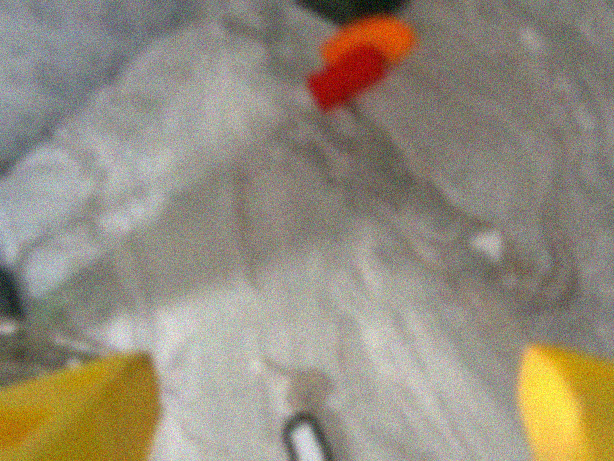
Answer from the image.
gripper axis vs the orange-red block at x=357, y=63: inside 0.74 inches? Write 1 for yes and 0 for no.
0
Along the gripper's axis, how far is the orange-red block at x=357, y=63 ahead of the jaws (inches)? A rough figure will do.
14 inches
